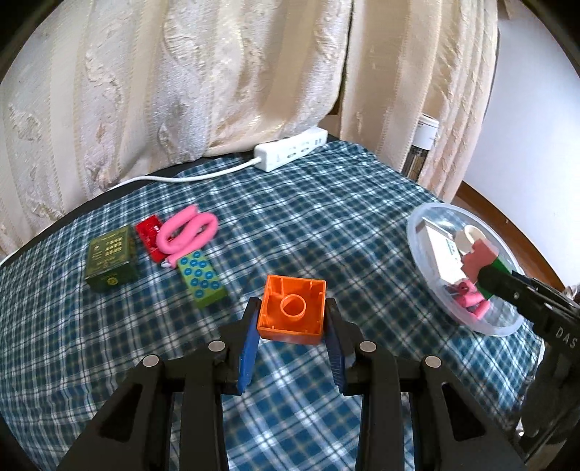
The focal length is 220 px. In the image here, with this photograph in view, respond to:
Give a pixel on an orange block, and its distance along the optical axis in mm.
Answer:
(291, 313), 110 mm

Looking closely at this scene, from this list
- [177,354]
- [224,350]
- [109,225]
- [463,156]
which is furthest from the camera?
[463,156]

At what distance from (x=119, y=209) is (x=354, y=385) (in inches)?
15.50

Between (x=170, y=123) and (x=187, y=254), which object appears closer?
(x=187, y=254)

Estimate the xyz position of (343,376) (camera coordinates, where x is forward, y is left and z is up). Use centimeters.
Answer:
(6.7, -1.9, -4.6)

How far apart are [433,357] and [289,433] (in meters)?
0.13

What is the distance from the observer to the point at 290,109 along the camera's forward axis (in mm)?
327

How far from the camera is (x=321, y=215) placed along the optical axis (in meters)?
0.29

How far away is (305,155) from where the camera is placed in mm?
429

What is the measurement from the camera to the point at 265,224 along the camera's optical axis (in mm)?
280

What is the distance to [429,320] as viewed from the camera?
0.19 m

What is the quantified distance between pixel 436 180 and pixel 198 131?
1254 millimetres

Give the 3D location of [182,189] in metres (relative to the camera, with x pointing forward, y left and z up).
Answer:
(0.327, 0.177, 0.092)

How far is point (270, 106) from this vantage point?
357mm

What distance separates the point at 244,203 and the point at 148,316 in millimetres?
196

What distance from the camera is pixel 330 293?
0.704ft

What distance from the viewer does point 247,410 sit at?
0.443 feet

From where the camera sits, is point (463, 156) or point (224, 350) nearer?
point (224, 350)

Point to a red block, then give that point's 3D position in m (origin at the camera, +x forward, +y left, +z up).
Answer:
[149,237], at (0.223, 0.165, 0.009)
